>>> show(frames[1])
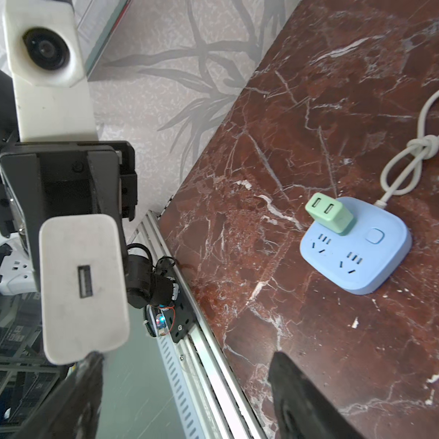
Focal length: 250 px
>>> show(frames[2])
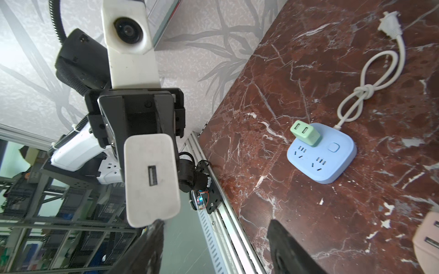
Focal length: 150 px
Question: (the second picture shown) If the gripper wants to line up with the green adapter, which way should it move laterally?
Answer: right

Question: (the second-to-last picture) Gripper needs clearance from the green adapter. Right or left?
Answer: left

